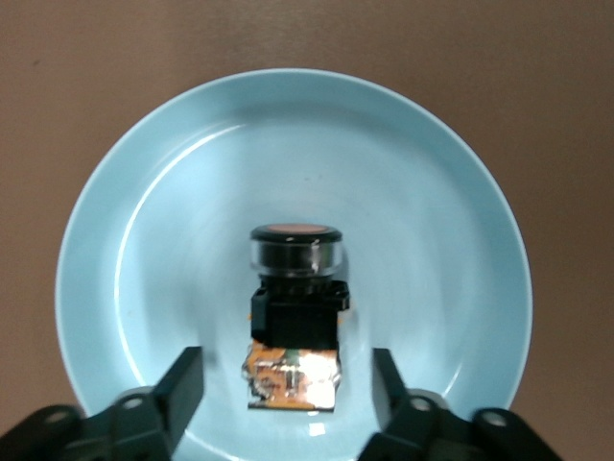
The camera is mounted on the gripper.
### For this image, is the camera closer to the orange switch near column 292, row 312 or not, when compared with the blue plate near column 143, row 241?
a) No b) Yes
b)

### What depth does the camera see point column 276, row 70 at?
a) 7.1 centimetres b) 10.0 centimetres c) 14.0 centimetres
c)

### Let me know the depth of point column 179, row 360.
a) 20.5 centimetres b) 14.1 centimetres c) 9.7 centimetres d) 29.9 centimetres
b)

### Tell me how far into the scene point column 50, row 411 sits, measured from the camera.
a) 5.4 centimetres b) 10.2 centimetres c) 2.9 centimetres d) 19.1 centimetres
b)

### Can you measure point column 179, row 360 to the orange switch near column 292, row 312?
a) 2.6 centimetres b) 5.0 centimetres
b)

